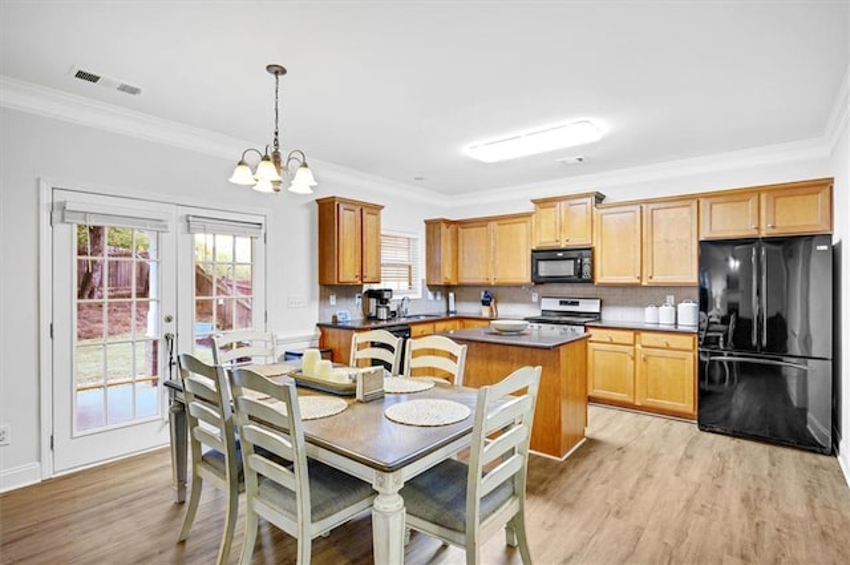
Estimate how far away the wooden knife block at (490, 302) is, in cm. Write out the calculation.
Opposite edges: (487, 289), (490, 317)
Real span ≈ 39.5 cm
Apparent span = √((490 − 487)² + (317 − 289)²) = 28 px
Focal length ≈ 440 px
Distance from the camera = focal length × real span ÷ apparent span = 440 × 39.5 ÷ 28 = 620.7 cm
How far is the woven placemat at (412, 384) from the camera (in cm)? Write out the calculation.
Opposite edges: (383, 385), (435, 384)
Real span ≈ 28.1 cm
Apparent span = √((435 − 383)² + (385 − 384)²) = 52 px
Distance from the camera = focal length × real span ÷ apparent span = 440 × 28.1 ÷ 52 = 237.8 cm
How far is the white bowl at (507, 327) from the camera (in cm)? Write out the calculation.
Opposite edges: (490, 326), (528, 326)
Real span ≈ 32.1 cm
Apparent span = 528 − 490 = 38 px
Distance from the camera = focal length × real span ÷ apparent span = 440 × 32.1 ÷ 38 = 371.7 cm
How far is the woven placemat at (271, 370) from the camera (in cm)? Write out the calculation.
Opposite edges: (251, 370), (294, 366)
Real span ≈ 26.3 cm
Apparent span = √((294 − 251)² + (370 − 366)²) = 43 px
Distance from the camera = focal length × real span ÷ apparent span = 440 × 26.3 ÷ 43 = 269.1 cm
